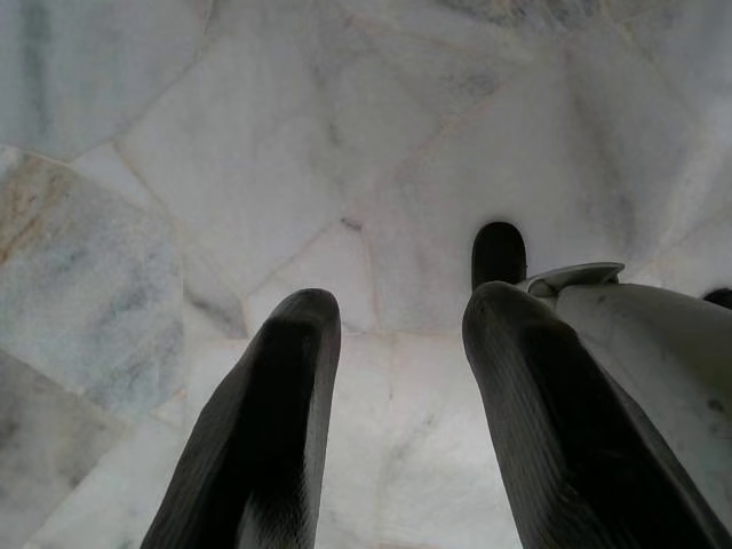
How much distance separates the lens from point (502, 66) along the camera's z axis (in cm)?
60.5

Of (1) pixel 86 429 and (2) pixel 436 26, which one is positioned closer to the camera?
(2) pixel 436 26

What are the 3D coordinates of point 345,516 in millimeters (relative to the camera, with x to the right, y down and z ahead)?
(-36, 358, 683)

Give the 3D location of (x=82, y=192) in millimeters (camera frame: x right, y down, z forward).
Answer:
(-432, -121, 696)

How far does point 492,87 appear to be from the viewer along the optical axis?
1.995 ft

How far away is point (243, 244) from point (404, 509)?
1.471 feet

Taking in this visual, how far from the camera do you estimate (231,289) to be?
680mm

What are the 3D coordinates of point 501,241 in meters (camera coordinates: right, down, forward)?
(0.172, -0.041, 0.612)

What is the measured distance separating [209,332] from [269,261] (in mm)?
142

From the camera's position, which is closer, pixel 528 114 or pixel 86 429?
pixel 528 114

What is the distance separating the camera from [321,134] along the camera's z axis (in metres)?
0.639

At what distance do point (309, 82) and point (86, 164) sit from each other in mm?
358

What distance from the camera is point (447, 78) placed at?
614 millimetres

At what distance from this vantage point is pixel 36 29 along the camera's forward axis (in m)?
0.684

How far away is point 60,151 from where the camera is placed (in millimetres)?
694

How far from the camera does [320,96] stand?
0.636 meters

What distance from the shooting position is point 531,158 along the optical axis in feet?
1.996

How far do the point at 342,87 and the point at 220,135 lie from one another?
18.6cm

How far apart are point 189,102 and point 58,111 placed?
0.206m

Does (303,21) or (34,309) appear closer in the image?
(303,21)

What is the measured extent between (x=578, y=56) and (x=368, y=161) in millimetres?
299
